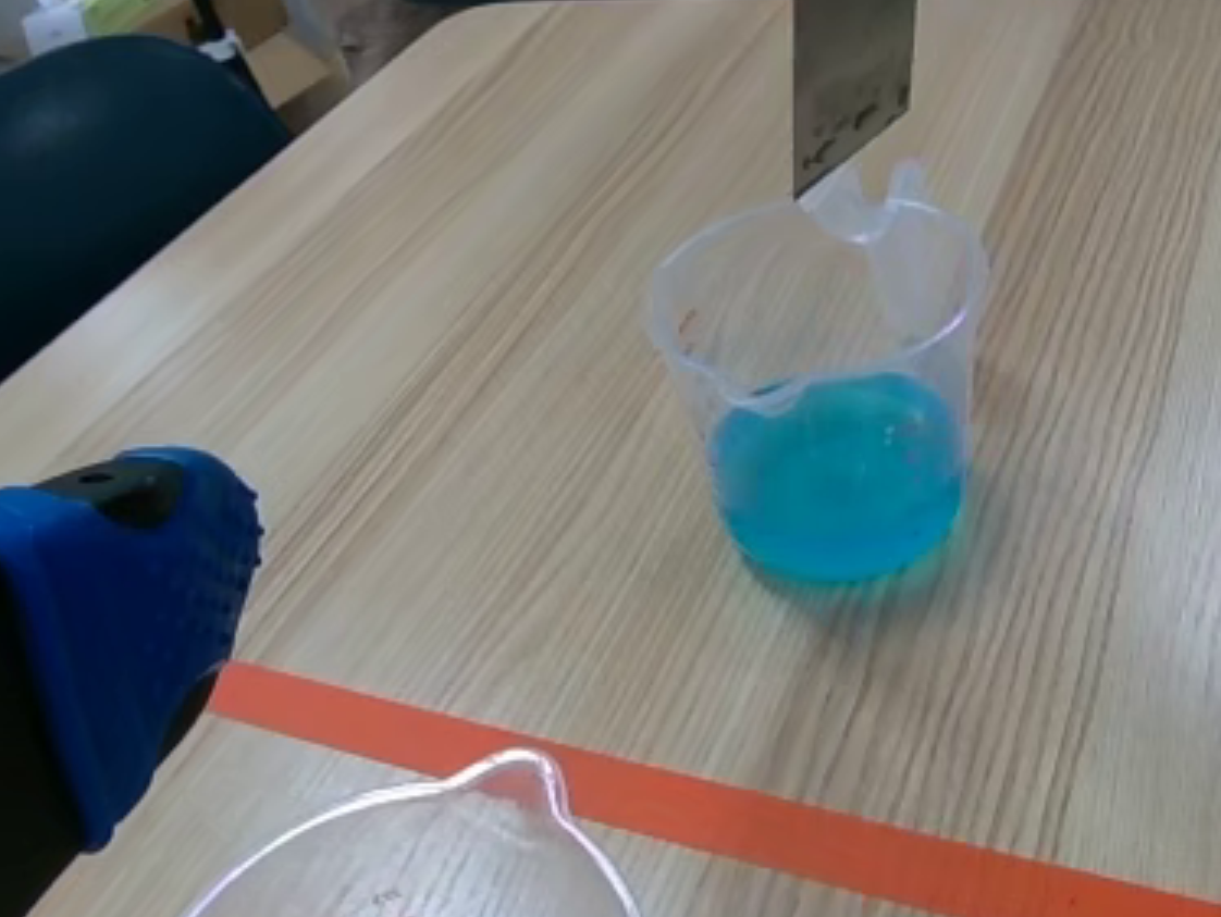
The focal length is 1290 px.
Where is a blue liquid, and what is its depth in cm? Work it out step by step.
Pixel: (837, 487)
Endpoints: (718, 505), (962, 457)
Size in pixels = √((962 - 718)² + (505 - 457)²) = 249 px
Physical size ≈ 7.0 cm
Distance from the camera = focal length × physical size / size in pixels = 1290 × 7.0 / 249 = 36.3 cm
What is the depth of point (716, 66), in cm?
68.1
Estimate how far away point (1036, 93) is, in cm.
59.3
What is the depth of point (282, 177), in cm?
67.9
